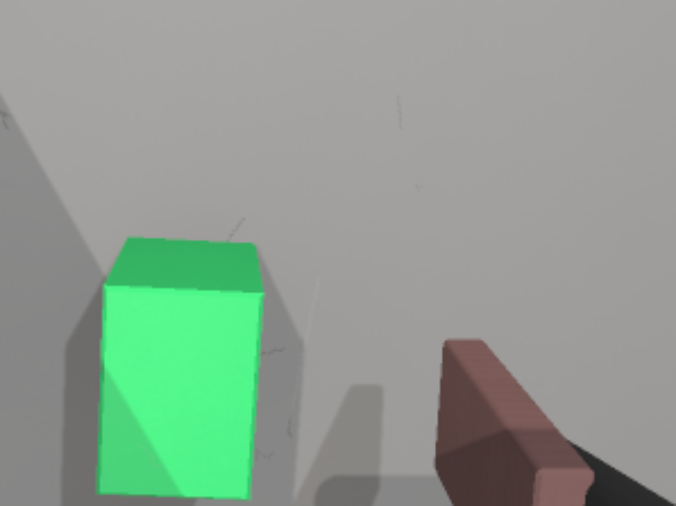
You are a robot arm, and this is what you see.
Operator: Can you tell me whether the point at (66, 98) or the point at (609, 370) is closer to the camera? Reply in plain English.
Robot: That's the point at (66, 98).
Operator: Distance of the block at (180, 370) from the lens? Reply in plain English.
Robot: About 118 millimeters.
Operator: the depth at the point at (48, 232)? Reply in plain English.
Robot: Somewhere near 140 millimeters.
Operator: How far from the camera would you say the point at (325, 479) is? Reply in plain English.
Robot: It's about 163 millimeters away.
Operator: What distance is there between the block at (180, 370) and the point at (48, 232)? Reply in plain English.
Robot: ~44 millimeters
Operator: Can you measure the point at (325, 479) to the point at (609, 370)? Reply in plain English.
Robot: I get 62 millimeters.
